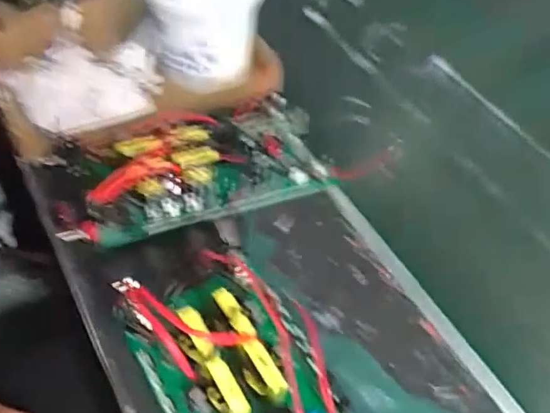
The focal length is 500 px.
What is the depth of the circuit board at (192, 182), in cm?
51.0
